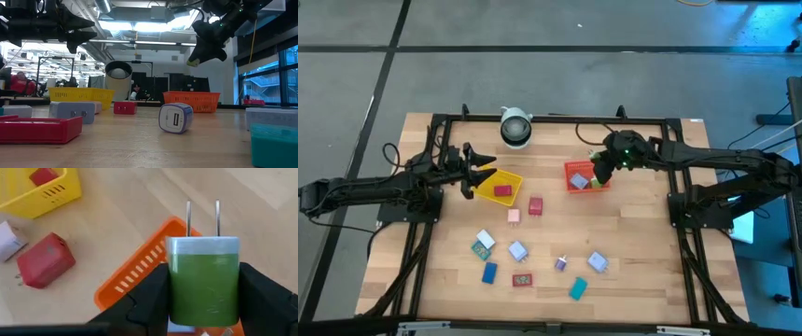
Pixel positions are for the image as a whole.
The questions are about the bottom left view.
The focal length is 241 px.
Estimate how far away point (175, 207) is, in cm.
31.3
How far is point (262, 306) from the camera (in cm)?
7.4
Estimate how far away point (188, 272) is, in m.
0.09
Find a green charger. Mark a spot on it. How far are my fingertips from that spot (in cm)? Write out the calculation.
Where the fingertips would meet: at (205, 274), depth ≈ 10.9 cm
Green charger: at (203, 276), depth ≈ 8.7 cm
Ahead = object depth - fingertip depth = 8.7 - 10.9 = -2.2 cm
Right of the fingertips ≈ -0.3 cm
Down from the fingertips ≈ -0.3 cm
Distance = sqrt(ahead^2 + right^2 + down^2) = sqrt((-2.2)^2 + (-0.3)^2 + (-0.3)^2) = 2.2 cm
